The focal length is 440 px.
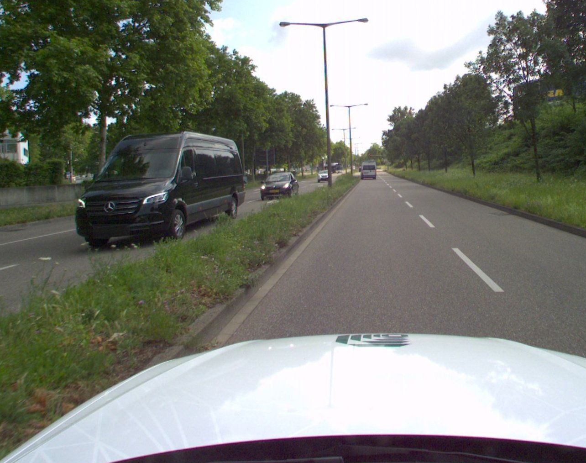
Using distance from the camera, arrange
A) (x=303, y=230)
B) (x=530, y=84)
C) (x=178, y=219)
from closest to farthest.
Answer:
(x=303, y=230) → (x=178, y=219) → (x=530, y=84)

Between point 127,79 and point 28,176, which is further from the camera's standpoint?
point 28,176

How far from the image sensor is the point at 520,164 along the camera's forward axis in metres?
30.3

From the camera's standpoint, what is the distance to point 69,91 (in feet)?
74.8

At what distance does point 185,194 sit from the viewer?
11225 millimetres

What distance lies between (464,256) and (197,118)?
34.1 m

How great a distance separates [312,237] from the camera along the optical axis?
1031 centimetres

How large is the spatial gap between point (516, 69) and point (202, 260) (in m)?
22.6

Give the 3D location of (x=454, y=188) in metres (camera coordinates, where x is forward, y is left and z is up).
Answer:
(24.25, -9.38, 2.34)

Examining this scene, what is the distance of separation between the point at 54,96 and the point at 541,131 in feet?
103

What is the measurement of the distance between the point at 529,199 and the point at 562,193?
2.65m

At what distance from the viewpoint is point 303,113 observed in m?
74.3

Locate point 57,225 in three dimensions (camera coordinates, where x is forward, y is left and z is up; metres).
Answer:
(18.26, 8.49, 0.36)

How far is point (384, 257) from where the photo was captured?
761cm

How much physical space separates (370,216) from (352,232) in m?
3.46

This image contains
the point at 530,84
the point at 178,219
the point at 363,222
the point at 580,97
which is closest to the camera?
the point at 178,219

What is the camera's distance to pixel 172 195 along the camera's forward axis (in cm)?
1118

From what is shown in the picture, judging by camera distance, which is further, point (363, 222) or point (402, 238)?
point (363, 222)

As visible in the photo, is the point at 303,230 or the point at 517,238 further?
the point at 303,230

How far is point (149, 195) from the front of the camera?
11.2m

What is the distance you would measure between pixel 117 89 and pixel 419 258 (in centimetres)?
2096

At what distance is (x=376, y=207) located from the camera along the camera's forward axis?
17.4 metres

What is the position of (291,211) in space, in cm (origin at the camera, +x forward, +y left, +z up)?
(1197, -5, 55)
